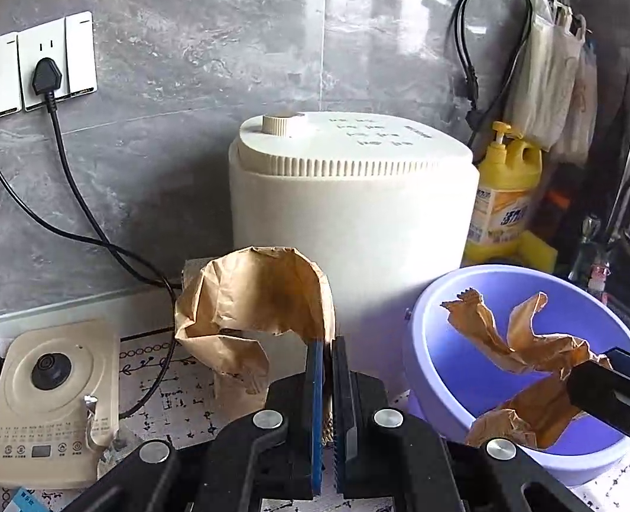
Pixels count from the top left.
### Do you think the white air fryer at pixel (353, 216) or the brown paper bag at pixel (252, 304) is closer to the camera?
the brown paper bag

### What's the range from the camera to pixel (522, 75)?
0.469 m

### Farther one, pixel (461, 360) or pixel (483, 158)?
pixel (483, 158)

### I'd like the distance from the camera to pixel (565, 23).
0.413 m

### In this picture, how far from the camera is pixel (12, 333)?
0.359 m

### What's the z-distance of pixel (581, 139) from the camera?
0.522 m

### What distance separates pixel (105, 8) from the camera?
0.262 m

